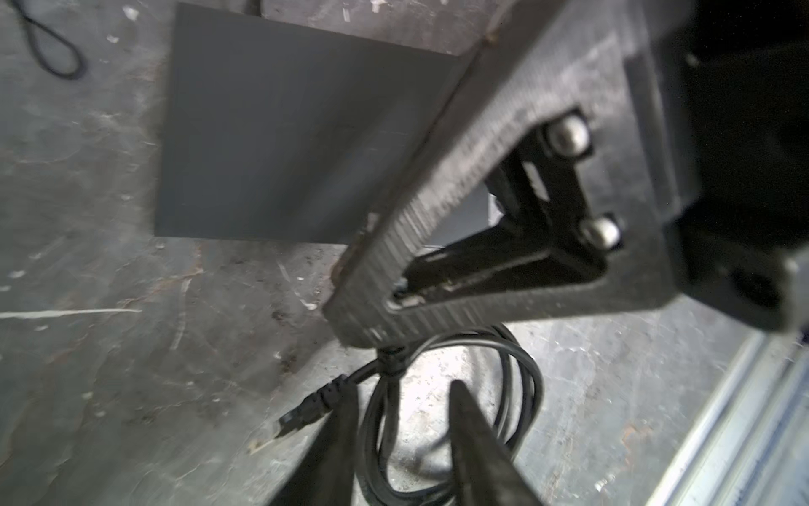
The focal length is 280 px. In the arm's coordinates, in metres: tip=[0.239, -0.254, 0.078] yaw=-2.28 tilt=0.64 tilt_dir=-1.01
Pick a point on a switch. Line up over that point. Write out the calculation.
Switch: at (285, 131)
Going straight down, the gripper lands at: (374, 355)
Offset right in the picture ≈ -0.047 m
Offset up in the picture ≈ 0.106 m
Picture right, in the arm's axes = (cos(yaw), sin(yaw)) = (cos(-2.28), sin(-2.28)) = (-0.651, -0.759)
Picture up, in the arm's axes = (-sin(yaw), cos(yaw)) = (0.759, -0.651)
Move = offset right × picture right + offset up × picture up = -0.047 × (-0.651, -0.759) + 0.106 × (0.759, -0.651) = (0.111, -0.033) m
Target = tip + move = (0.239, -0.254) + (0.111, -0.033) = (0.350, -0.287) m
Distance to move = √(0.111² + (-0.033)²) = 0.116 m
Lined up already (within 0.02 m)? 0.116 ≥ 0.02, so no
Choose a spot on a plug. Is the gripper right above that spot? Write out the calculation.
Plug: at (301, 416)
Going straight down, the gripper lands at: (374, 355)
Offset right in the picture ≈ -0.036 m
Offset up in the picture ≈ -0.022 m
Picture right, in the arm's axes = (cos(yaw), sin(yaw)) = (cos(-2.28), sin(-2.28)) = (-0.651, -0.759)
Picture up, in the arm's axes = (-sin(yaw), cos(yaw)) = (0.759, -0.651)
Move = offset right × picture right + offset up × picture up = -0.036 × (-0.651, -0.759) + (-0.022) × (0.759, -0.651) = (0.007, 0.042) m
Target = tip + move = (0.239, -0.254) + (0.007, 0.042) = (0.246, -0.212) m
Distance to move = √(0.007² + 0.042²) = 0.043 m
Lined up (within 0.02 m)? 0.043 ≥ 0.02, so no
